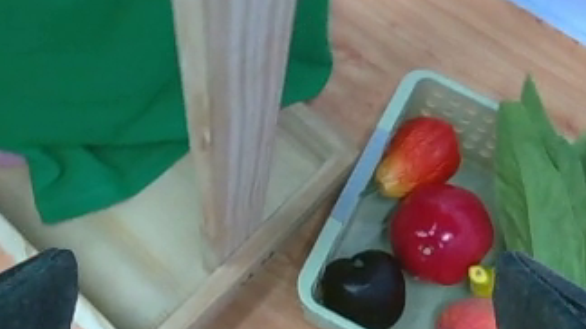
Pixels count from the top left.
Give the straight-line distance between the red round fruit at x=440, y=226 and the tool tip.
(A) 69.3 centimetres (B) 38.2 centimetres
B
